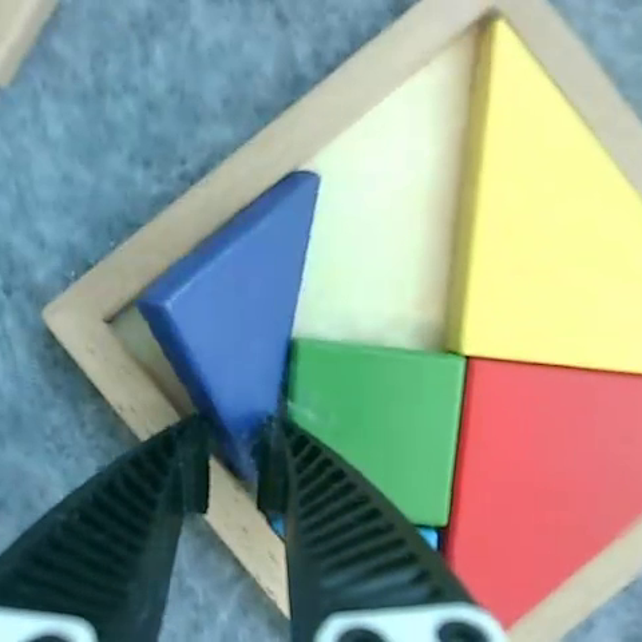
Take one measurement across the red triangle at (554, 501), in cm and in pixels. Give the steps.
True span ≈ 4.9 cm
Endpoints: (544, 598), (569, 369)
Span in the image = √((569 − 544)² + (598 − 369)²) = 230 px
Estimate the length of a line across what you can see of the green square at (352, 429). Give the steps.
True span ≈ 3.5 cm
Endpoints: (293, 422), (457, 442)
Span in the image = √((457 − 293)² + (442 − 422)²) = 165 px
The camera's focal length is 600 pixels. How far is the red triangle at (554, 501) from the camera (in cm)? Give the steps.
Distance = focal length × true span / span in the image = 600 × 4.9 / 230 = 12.8 cm
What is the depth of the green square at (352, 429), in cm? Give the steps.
Distance = focal length × true span / span in the image = 600 × 3.5 / 165 = 12.7 cm
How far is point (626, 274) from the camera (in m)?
0.128
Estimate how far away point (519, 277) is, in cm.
12.7
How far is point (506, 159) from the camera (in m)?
0.127
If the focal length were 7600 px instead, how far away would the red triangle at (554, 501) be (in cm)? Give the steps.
Distance = focal length × true span / span in the image = 7600 × 4.9 / 230 = 161.9 cm
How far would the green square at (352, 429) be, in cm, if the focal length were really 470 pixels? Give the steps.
Distance = focal length × true span / span in the image = 470 × 3.5 / 165 = 10.0 cm
